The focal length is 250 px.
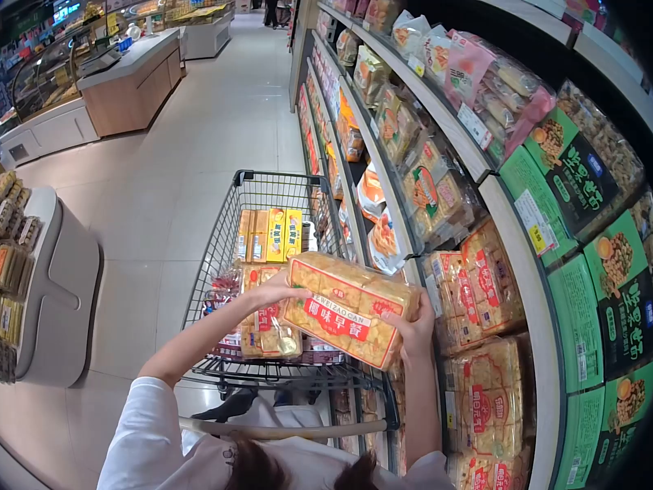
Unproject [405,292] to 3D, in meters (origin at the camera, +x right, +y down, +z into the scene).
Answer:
(0.118, 0.070, 0.354)

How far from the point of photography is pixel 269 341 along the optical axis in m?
0.528

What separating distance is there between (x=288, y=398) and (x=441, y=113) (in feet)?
4.344

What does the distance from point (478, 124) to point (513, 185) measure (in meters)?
0.135

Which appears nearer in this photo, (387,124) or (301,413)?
(301,413)

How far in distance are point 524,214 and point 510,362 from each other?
236 millimetres

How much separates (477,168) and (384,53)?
0.507 metres

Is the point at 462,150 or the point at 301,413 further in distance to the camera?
the point at 301,413

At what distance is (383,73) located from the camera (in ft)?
2.397

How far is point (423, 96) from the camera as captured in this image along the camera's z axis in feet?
1.546

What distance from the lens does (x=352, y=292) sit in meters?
0.378

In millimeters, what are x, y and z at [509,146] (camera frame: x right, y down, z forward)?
(302, -157, 304)

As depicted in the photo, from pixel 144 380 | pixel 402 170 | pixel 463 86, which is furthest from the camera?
pixel 402 170

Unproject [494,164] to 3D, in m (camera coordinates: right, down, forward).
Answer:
(0.295, -0.136, 0.346)

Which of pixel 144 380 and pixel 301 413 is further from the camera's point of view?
pixel 301 413

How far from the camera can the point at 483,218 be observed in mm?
462

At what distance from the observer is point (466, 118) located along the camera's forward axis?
0.388 meters

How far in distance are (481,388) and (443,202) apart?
1.280 ft

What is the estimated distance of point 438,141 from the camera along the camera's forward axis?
1.810 feet

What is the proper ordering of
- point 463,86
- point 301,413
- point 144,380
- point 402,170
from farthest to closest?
1. point 402,170
2. point 301,413
3. point 463,86
4. point 144,380

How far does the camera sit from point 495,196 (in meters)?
0.322

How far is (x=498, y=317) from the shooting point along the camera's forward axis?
1.356 ft

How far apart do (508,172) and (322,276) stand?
363 mm
